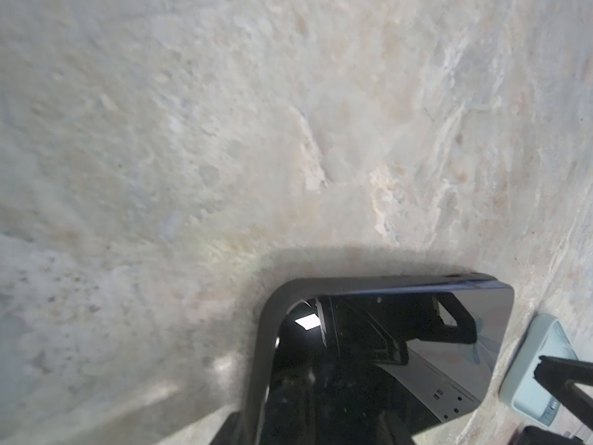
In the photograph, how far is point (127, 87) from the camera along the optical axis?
2.91 inches

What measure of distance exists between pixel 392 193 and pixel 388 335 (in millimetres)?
51

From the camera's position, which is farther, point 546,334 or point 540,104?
point 546,334

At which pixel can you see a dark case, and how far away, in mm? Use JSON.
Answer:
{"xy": [265, 343], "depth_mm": 94}

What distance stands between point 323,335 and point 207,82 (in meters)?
0.075

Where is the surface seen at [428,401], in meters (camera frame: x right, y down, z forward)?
(0.060, 0.077, 0.139)

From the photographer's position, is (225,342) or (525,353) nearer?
(225,342)

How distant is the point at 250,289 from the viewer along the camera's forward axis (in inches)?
3.89

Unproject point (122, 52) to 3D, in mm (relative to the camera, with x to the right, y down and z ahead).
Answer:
(-37, -34, 72)

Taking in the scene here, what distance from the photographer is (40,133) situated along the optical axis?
0.221ft

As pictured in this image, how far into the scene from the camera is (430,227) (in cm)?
14.3

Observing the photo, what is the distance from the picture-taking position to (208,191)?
0.087 metres

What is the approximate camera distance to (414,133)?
0.125 meters

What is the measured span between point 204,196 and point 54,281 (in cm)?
3.7

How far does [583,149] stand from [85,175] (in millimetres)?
296

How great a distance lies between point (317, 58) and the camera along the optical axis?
97 millimetres

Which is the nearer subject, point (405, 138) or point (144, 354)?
point (144, 354)

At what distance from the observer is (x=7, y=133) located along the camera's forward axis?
0.213 feet
